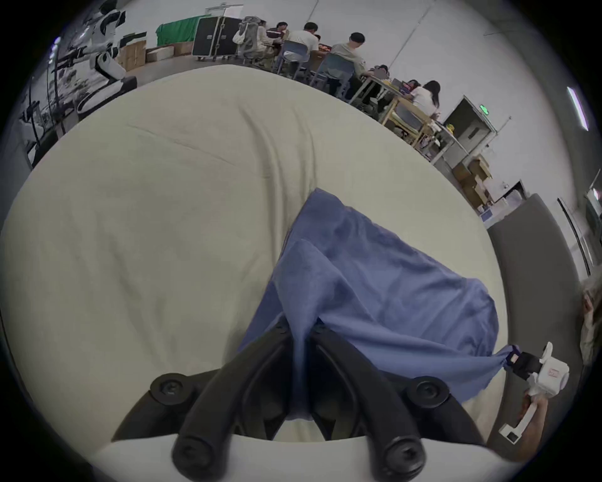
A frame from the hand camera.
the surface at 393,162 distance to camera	45.5cm
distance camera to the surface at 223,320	14.2cm
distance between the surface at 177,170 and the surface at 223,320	20.8cm
